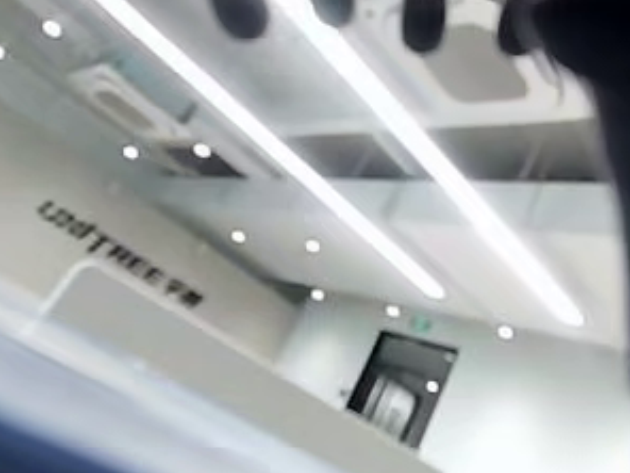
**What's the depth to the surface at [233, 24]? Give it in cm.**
Roughly 18.4 cm

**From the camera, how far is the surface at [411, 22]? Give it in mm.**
Roughly 166 mm

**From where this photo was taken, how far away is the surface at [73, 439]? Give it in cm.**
Roughly 5.6 cm

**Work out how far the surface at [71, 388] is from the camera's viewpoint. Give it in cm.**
Roughly 8.7 cm

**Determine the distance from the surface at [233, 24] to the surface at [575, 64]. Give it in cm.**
Roughly 14.7 cm

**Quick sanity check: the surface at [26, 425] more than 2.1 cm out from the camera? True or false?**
True

